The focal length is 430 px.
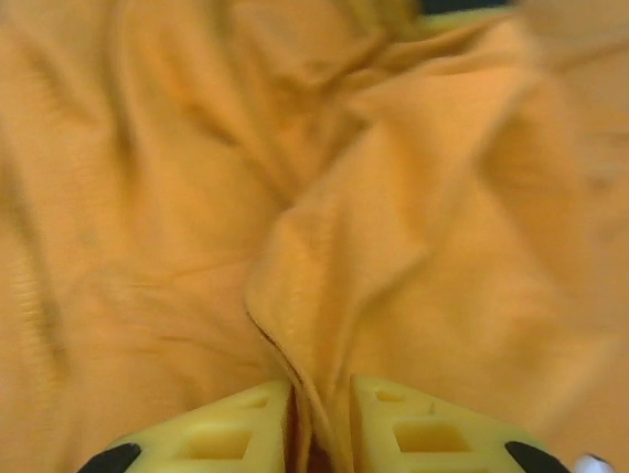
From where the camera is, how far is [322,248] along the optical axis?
0.397 feet

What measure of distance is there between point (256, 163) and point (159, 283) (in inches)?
2.18

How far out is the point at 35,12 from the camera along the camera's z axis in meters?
0.158

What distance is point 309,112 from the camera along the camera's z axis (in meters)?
0.177

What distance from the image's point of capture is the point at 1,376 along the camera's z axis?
126 mm

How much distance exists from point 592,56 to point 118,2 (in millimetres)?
280

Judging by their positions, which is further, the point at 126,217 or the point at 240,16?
the point at 240,16

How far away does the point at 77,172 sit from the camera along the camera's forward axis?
0.456 ft

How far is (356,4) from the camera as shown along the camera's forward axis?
189mm

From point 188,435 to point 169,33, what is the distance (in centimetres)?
14.1

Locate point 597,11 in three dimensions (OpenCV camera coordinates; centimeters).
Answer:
(20.0, -15.8, 29.8)

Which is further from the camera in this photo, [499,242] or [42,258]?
[499,242]

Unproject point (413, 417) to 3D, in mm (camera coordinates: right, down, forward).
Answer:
(17, 30, 72)

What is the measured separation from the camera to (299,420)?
0.287 feet

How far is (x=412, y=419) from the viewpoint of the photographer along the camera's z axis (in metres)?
0.072

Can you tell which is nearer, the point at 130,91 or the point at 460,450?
the point at 460,450

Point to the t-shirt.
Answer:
(184,189)
